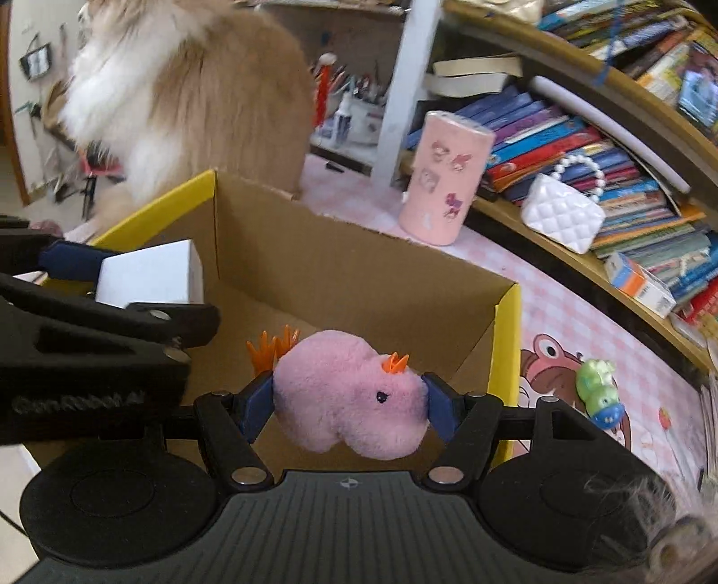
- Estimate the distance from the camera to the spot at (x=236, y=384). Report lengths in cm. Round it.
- 24 cm
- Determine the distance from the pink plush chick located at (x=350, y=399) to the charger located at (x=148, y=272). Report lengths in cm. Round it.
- 11 cm
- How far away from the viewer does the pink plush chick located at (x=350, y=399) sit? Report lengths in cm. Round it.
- 12 cm
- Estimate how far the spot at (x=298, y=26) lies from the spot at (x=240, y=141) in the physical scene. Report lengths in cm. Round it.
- 66 cm
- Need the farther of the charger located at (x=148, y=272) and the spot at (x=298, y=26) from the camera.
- The spot at (x=298, y=26)
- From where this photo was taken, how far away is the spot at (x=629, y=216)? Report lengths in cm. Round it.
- 39 cm
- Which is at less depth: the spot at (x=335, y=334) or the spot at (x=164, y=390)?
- The spot at (x=164, y=390)
